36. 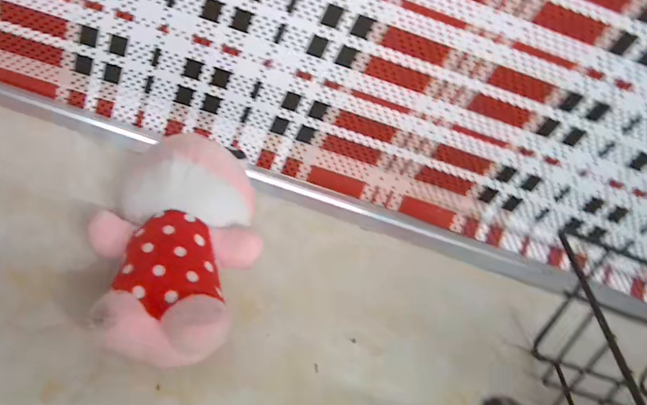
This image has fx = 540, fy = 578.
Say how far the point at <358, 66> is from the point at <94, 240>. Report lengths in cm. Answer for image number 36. 30
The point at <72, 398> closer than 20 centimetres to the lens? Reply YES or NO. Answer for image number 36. NO
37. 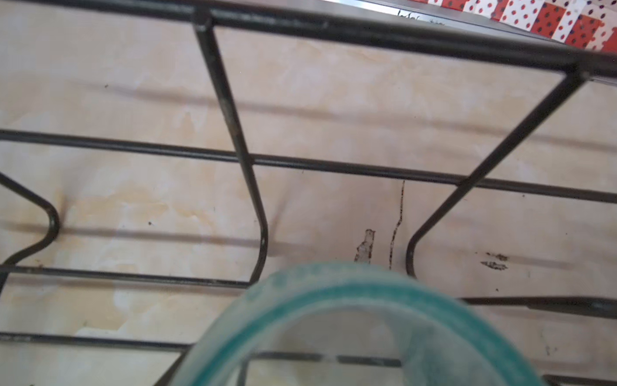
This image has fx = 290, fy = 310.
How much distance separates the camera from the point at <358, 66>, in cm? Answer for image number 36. 55
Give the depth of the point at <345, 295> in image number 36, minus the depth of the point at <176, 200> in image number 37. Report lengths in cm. 35
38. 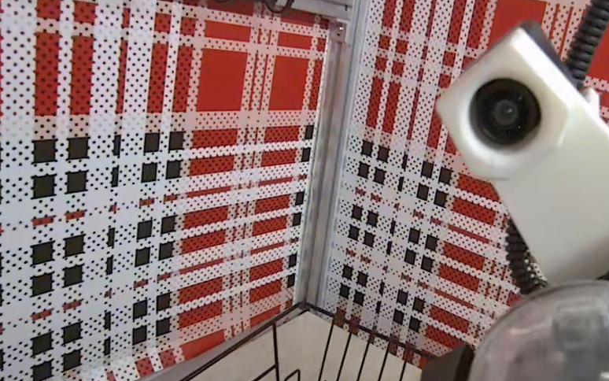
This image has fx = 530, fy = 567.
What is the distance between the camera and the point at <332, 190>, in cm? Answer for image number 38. 88
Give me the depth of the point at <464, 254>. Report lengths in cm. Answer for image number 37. 16
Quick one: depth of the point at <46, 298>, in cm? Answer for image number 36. 38
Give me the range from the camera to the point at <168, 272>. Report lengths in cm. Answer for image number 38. 74
